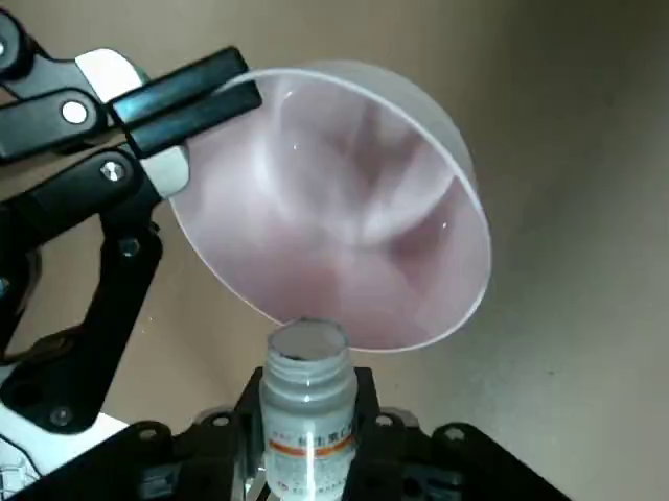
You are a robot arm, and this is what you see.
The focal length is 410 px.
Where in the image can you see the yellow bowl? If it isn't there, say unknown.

unknown

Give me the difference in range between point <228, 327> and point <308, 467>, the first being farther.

Around 31.8cm, I think.

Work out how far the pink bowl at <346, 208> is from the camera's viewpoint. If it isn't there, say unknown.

I'd estimate 19.8cm.

